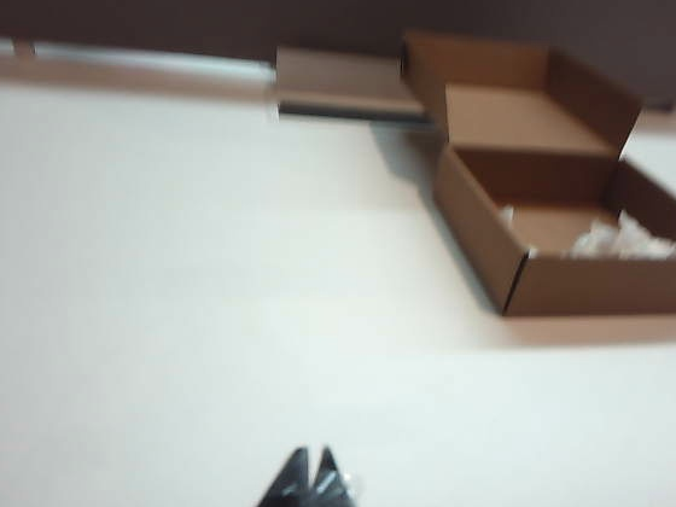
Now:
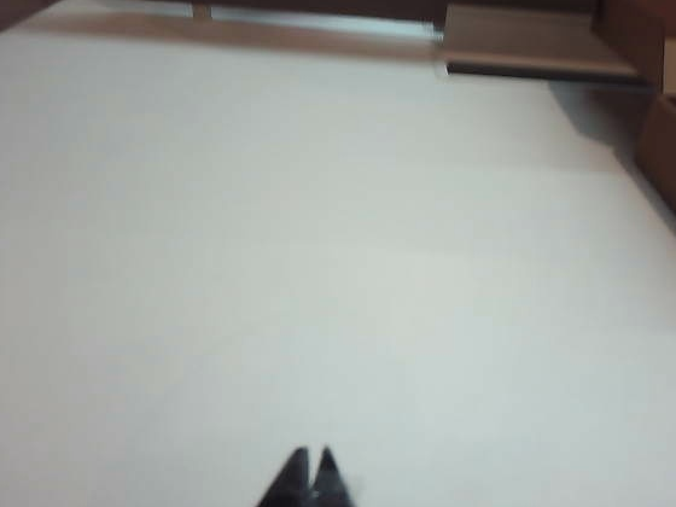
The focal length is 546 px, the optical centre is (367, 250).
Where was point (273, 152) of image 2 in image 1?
[98, 205]
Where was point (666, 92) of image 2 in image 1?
[452, 142]
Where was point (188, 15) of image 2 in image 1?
[9, 52]
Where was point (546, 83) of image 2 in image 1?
[367, 124]
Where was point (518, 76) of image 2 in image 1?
[344, 117]
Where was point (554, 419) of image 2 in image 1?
[341, 439]
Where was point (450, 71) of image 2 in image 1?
[282, 112]
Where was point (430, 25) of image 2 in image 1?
[265, 64]
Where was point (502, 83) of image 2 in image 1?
[329, 125]
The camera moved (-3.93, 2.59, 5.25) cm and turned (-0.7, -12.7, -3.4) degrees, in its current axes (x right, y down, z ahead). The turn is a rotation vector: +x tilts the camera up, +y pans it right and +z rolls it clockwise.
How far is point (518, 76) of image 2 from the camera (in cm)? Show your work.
Match in image 1: (344, 117)
Lens distortion: small
Corrected for the turn = (344, 117) rotated by (0.7, 12.7, 3.4) degrees = (475, 110)
Disparity in x = 475 - 518 = -43 px
Pixels from centre = 475 - 367 = 108 px
Depth = (focal length * move right - pixels from centre * move ahead) / disparity = (546 * (-3.93) - 108 * 5.25) / (-43) = (-2145.78 - 567) / (-43) = -2712.78 / (-43) = 63.1 cm
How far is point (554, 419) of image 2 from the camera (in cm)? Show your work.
Match in image 1: (341, 439)
Lens distortion: small
Corrected for the turn = (341, 439) rotated by (0.7, 12.7, 3.4) degrees = (452, 435)
Disparity in x = 452 - 554 = -102 px
Pixels from centre = 452 - 367 = 85 px
Depth = (focal length * move right - pixels from centre * move ahead) / disparity = (546 * (-3.93) - 85 * 5.25) / (-102) = (-2145.78 - 446.25) / (-102) = -2592.03 / (-102) = 25.4 cm
